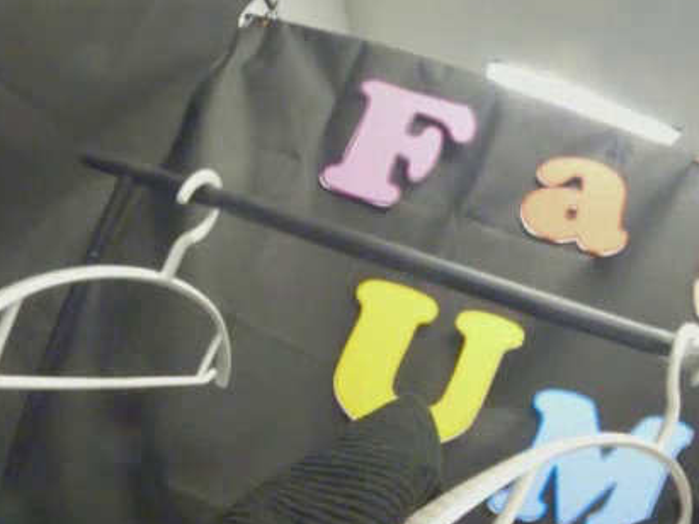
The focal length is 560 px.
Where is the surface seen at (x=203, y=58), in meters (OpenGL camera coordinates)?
(-0.390, 0.628, -1.342)

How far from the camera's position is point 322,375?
101.4 cm

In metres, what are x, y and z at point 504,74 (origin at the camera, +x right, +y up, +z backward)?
(1.099, 1.462, -3.463)

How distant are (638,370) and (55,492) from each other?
1216 mm

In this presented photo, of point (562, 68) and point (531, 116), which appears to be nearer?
point (531, 116)

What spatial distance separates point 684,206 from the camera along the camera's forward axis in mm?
1173

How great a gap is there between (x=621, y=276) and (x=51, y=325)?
4.031 ft

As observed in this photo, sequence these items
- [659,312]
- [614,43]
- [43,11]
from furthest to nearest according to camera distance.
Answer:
[614,43] → [659,312] → [43,11]

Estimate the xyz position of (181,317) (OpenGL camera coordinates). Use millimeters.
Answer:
(-337, -129, -1050)

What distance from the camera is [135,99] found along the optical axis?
44.06 inches

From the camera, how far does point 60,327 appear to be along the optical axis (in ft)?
3.174

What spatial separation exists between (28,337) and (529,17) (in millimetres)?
3173

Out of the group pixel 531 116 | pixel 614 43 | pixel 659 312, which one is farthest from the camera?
pixel 614 43

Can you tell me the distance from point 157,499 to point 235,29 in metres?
1.418

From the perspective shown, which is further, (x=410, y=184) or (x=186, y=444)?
(x=410, y=184)

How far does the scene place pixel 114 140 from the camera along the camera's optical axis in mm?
1093

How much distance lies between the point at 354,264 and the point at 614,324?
791 mm

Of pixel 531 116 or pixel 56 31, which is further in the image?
pixel 531 116

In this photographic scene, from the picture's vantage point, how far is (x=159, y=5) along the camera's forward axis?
1094 mm

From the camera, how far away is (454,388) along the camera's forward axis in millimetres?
983

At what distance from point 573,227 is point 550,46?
243.7cm

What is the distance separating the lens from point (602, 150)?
126.3 cm

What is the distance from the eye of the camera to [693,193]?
46.82 inches
